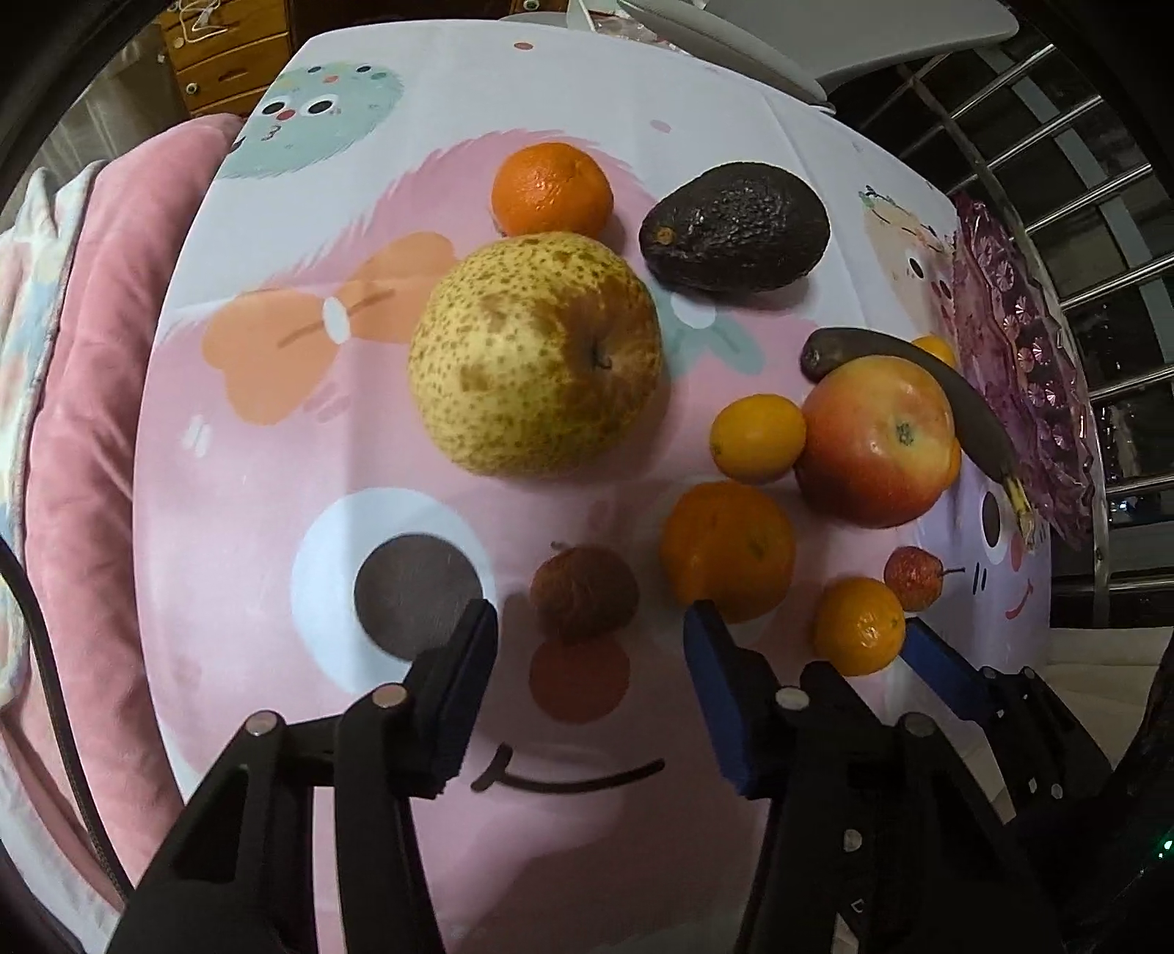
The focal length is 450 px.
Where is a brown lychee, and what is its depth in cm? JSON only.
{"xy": [582, 593], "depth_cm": 12.3}
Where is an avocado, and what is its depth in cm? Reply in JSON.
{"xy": [734, 223], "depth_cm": 13.1}
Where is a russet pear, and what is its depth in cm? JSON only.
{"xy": [535, 352], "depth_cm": 9.0}
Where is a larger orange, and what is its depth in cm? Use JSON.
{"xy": [726, 551], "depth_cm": 12.4}
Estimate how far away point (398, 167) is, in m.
0.14
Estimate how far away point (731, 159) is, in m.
0.20
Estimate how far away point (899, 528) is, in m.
0.19
